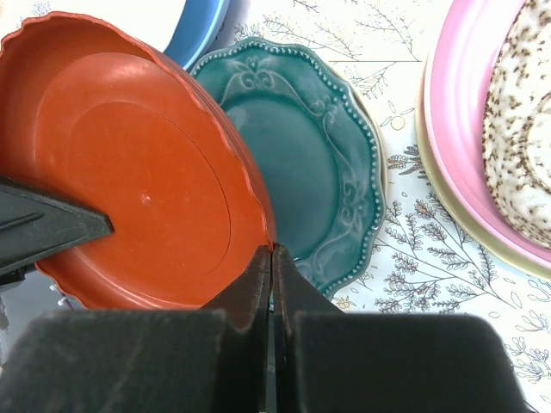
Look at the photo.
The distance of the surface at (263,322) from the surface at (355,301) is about 21.4 cm.
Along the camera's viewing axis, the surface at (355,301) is 27.0 cm out.
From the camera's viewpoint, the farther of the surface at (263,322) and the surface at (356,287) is the surface at (356,287).
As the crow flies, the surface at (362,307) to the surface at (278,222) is 9.5 cm.
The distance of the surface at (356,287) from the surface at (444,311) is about 6.4 cm.
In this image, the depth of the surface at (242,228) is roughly 16.0 cm.
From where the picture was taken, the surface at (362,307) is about 26.9 cm away.
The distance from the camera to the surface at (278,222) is 26.9 cm.
